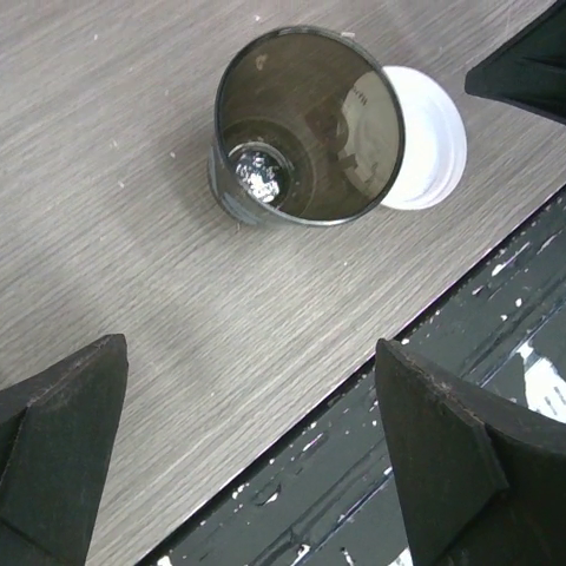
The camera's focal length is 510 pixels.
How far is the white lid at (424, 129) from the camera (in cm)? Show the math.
True size ≈ 9.0 cm
Endpoints: (423, 207), (426, 75)
Size in the image = √((426 − 423)² + (207 − 75)²) = 132 px
Distance from the camera = focal length × true size / size in the image = 510 × 9.0 / 132 = 34.8 cm
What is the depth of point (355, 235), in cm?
32.8
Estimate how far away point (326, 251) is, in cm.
32.1
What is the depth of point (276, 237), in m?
0.313
